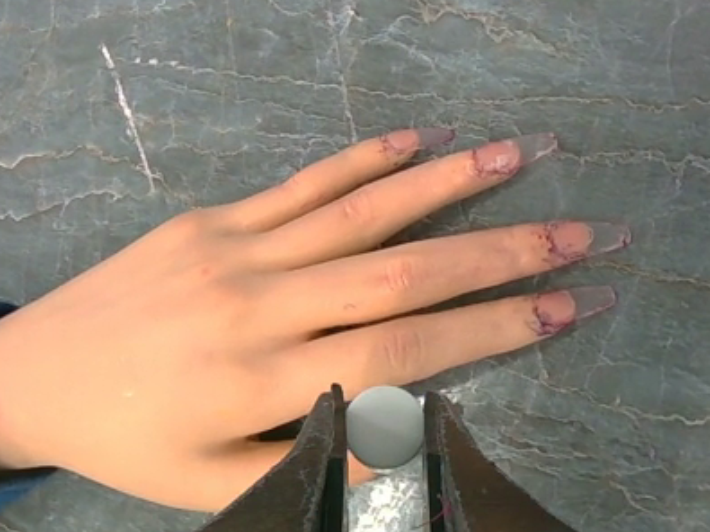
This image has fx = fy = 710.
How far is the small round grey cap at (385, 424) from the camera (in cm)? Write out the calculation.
Physical size ≈ 1.5 cm
Endpoints: (385, 387), (385, 469)
Size in pixels = 469 - 387 = 82 px
Depth = focal length · physical size / size in pixels = 710 · 1.5 / 82 = 13.0 cm
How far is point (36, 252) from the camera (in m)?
0.262
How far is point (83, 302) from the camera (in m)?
0.202
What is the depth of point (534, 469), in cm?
19.1
